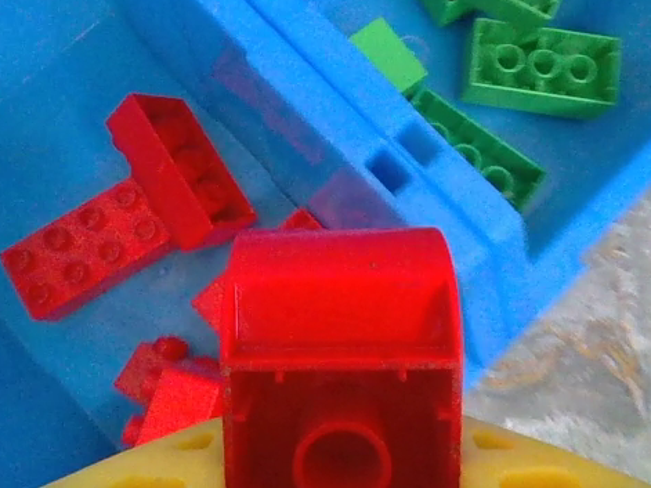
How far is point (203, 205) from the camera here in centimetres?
20.9

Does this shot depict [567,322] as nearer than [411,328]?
No

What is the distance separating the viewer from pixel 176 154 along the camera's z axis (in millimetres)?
213

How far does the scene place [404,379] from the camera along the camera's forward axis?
2.89 inches

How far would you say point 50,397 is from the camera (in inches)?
8.37

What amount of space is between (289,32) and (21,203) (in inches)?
6.56

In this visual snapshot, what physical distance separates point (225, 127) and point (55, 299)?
0.10 metres

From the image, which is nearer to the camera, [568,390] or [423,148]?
[423,148]

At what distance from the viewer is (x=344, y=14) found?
25.8cm

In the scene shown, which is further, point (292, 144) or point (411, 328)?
point (292, 144)

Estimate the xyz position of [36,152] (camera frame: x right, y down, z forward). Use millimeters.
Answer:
(-130, -41, 245)

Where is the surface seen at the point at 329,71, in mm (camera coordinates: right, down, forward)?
(1, -44, 137)

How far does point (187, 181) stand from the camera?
0.680ft

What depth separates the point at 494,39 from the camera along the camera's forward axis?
23.8 cm

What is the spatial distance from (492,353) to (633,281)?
0.11m

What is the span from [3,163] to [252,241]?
21.5 centimetres

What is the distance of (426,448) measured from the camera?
7.5 cm

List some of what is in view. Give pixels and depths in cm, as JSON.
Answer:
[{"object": "glossy red brick", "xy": [339, 326], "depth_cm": 7.3}]
